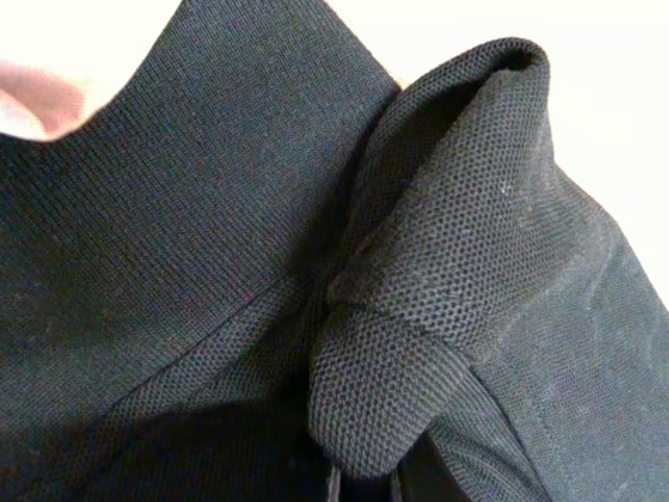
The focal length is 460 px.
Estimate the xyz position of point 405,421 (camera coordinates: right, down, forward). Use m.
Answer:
(0.011, 0.025, 0.066)

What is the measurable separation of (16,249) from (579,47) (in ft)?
0.510

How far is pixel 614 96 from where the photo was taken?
14.0 cm

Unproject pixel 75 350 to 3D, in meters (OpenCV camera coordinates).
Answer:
(-0.045, 0.018, 0.083)

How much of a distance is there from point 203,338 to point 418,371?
42 millimetres

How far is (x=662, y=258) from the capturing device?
0.486 ft

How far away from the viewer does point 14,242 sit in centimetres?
8.4

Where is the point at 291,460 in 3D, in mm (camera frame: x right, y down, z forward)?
(-6, 30, 65)

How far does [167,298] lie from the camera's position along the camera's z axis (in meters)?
0.086

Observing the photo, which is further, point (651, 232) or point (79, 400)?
point (651, 232)

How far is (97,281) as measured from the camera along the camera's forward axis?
85mm

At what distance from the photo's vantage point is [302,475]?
0.198ft

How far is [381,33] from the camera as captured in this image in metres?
0.114

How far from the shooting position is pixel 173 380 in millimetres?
86

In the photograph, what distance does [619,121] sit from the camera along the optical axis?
0.462 feet

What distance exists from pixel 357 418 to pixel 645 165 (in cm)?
13.9

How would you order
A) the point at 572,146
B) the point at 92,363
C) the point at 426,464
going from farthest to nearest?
1. the point at 572,146
2. the point at 92,363
3. the point at 426,464

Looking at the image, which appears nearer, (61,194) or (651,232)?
(61,194)

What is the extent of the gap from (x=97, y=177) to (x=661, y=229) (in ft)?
0.549

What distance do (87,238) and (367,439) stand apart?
0.060 m

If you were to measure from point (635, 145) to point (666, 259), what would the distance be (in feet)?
0.135

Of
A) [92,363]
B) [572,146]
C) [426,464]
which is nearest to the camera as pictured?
[426,464]

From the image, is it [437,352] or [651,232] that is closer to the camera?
[437,352]
